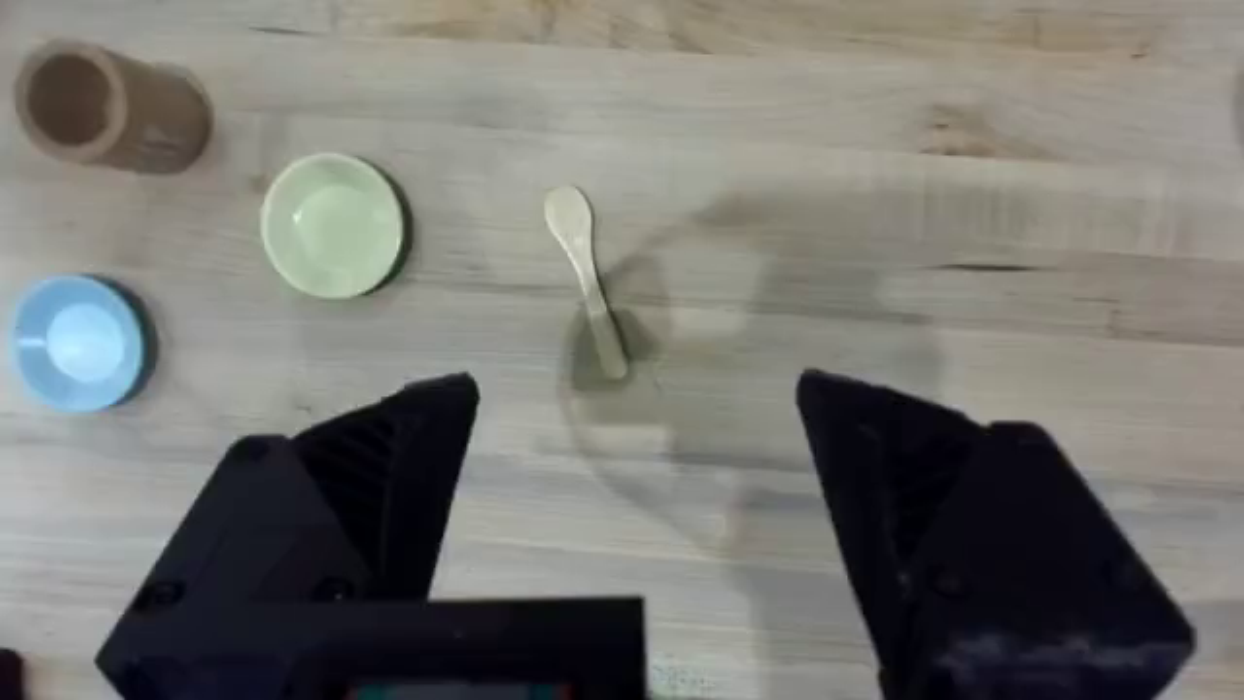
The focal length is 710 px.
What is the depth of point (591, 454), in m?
0.41
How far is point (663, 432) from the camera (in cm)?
40.5
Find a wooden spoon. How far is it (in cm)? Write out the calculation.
Location: (586, 279)
Edges: (562, 186), (606, 376)
Size in the image = √((606 − 562)² + (376 − 186)²) = 195 px
Actual size ≈ 10.8 cm
Distance from the camera = focal length × actual size / size in the image = 710 × 10.8 / 195 = 39.3 cm
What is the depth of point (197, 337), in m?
0.41
